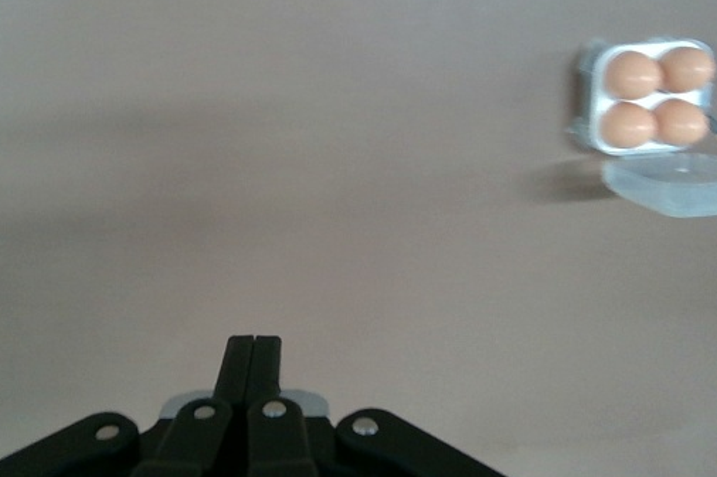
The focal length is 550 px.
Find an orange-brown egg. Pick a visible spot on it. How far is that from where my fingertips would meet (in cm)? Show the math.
Where the fingertips would meet: pixel (254, 368), depth ≈ 16.4 cm
Orange-brown egg: pixel (683, 125), depth ≈ 47.2 cm
Forward = object depth - fingertip depth = 47.2 - 16.4 = 30.8 cm
Right of the fingertips ≈ 35.3 cm
Down from the fingertips ≈ -9.3 cm
Straight-line distance = sqrt(forward^2 + right^2 + down^2) = sqrt(30.8^2 + 35.3^2 + (-9.3)^2) = 47.8 cm
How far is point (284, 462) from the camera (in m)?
0.09
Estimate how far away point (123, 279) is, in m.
0.55
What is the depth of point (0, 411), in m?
0.58
